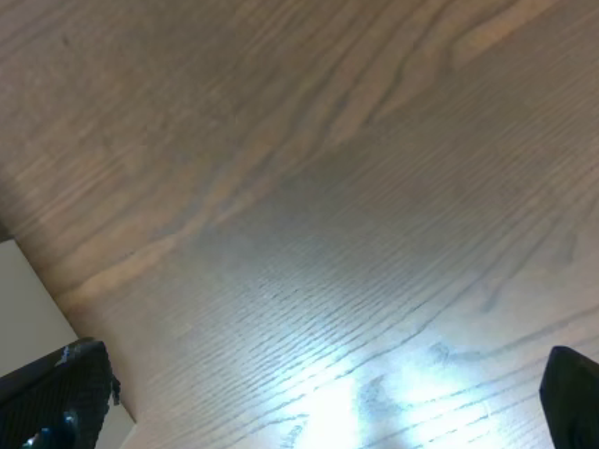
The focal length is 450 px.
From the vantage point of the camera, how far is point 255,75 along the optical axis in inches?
13.25

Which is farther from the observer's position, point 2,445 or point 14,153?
point 14,153

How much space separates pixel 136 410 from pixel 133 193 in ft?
0.63

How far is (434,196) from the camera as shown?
34.5cm

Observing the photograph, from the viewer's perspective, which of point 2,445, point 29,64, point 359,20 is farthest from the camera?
point 29,64

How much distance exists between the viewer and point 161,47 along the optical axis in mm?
337

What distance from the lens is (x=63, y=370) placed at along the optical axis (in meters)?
0.08

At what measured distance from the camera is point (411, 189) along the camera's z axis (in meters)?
0.34

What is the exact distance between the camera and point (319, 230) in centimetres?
35.7

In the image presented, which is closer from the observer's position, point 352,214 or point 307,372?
point 352,214

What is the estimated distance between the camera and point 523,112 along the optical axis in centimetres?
32.8

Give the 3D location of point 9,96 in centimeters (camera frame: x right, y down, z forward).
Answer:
(-22.3, -9.9, 35.2)

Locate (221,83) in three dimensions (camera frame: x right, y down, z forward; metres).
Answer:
(-0.059, -0.106, 0.339)

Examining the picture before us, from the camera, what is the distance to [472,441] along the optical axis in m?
0.39

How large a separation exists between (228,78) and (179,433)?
0.997ft

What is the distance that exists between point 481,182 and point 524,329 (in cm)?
12.9

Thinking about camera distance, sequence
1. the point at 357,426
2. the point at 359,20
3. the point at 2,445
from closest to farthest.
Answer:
the point at 2,445
the point at 359,20
the point at 357,426

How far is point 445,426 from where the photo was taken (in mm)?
384

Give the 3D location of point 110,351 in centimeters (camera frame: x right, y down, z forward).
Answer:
(-16.0, 10.7, 39.0)

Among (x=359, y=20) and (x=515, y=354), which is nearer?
(x=359, y=20)

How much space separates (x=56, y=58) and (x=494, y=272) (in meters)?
0.38

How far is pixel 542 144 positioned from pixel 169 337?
336 millimetres

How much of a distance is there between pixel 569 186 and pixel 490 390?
0.18m
